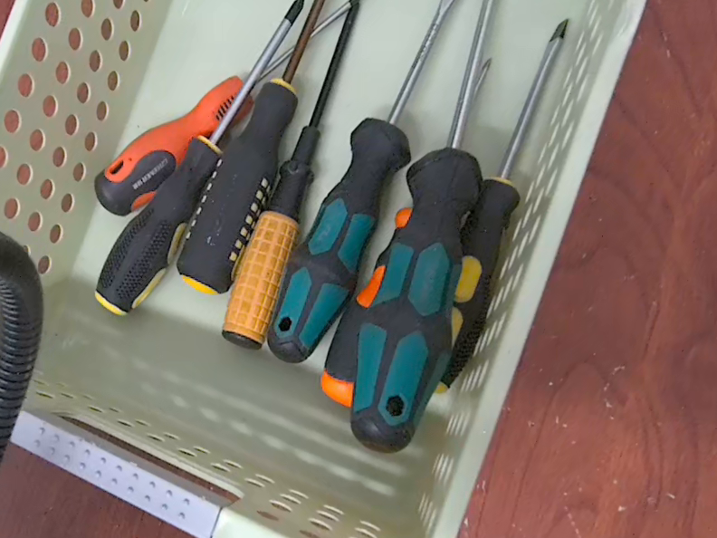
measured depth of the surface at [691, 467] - 0.24 metres.
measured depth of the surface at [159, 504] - 0.18 metres.
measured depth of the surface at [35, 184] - 0.25 metres.
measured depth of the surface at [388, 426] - 0.20 metres.
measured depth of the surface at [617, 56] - 0.20 metres.
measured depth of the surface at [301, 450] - 0.26 metres.
